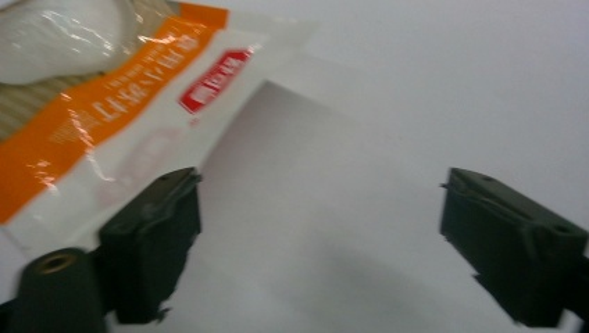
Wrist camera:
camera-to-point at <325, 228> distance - 17 cm
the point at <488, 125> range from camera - 20 cm
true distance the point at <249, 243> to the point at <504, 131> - 18 cm
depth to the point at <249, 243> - 16 cm
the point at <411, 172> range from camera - 18 cm
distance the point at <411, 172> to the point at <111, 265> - 16 cm
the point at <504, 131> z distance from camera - 20 cm
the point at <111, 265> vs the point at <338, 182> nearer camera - the point at <111, 265>
